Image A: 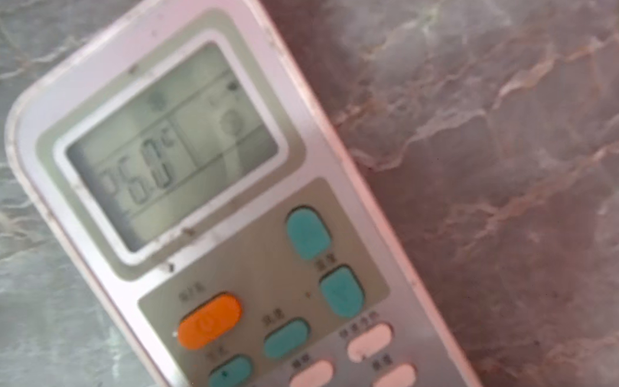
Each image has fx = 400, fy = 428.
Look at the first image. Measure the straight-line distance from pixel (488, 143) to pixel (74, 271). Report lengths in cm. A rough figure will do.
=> 10
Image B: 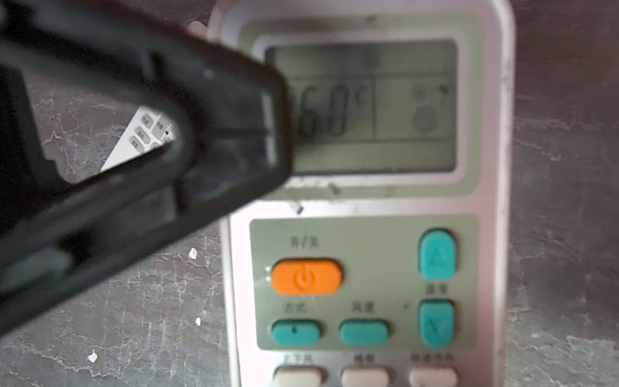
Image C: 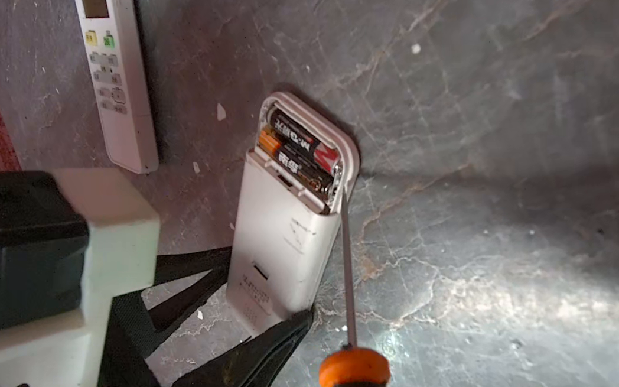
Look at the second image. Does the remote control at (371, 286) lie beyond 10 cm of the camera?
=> No.
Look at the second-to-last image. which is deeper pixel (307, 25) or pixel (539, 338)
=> pixel (539, 338)
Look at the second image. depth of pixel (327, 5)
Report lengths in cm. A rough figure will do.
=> 7
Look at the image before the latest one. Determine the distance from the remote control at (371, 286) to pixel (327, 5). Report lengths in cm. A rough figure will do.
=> 5
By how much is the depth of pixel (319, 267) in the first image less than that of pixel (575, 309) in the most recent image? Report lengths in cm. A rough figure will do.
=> 4
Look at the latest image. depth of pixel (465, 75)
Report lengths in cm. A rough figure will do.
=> 13
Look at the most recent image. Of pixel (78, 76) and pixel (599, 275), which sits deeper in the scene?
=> pixel (78, 76)
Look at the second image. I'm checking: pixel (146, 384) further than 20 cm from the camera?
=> Yes.
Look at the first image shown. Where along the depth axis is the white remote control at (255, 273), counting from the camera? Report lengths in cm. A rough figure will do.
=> 8
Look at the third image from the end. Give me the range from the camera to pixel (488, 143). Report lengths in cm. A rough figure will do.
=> 8
